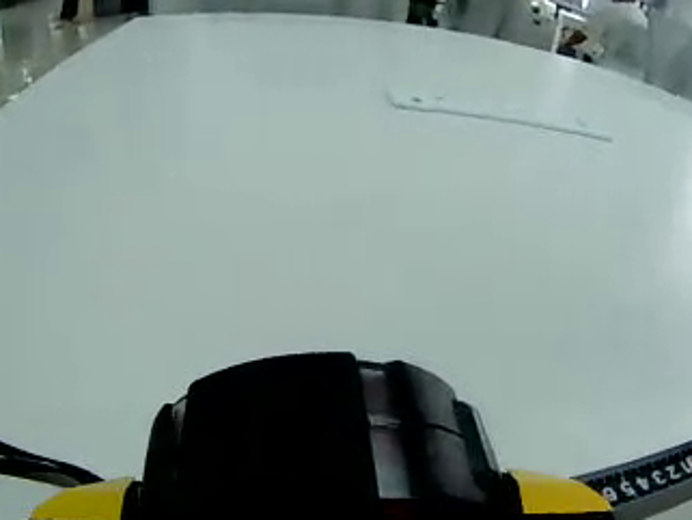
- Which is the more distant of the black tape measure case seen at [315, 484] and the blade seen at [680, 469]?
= blade
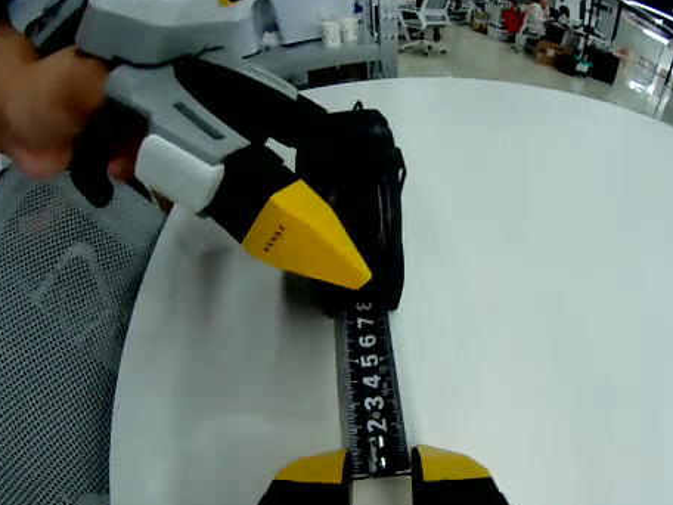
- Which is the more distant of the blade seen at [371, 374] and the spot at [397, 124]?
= spot at [397, 124]
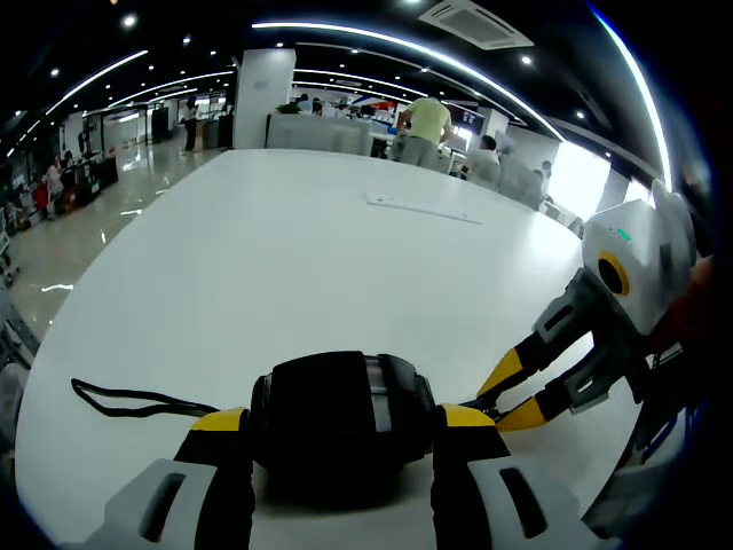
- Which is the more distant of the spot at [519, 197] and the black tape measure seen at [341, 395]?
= spot at [519, 197]
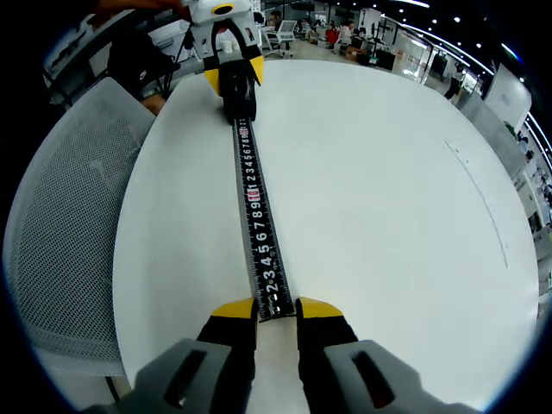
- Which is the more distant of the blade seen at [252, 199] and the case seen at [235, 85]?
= case
